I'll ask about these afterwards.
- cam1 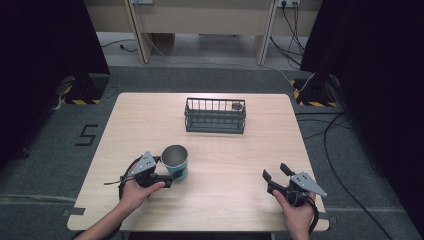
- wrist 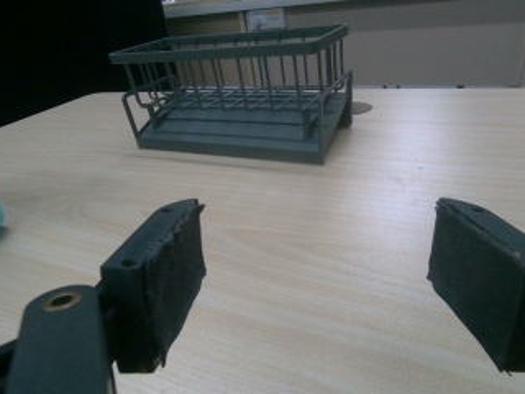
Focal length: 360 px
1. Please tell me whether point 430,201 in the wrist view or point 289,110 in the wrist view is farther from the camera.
Point 289,110 in the wrist view
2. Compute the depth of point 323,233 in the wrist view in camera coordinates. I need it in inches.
Around 9.4 in
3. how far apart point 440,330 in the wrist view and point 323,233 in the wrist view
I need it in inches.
Around 3.7 in
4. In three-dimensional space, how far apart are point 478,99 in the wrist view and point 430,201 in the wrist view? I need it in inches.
Around 8.9 in
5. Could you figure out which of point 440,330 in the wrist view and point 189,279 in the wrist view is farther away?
Point 440,330 in the wrist view
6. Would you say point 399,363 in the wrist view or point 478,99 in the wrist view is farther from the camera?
Point 478,99 in the wrist view
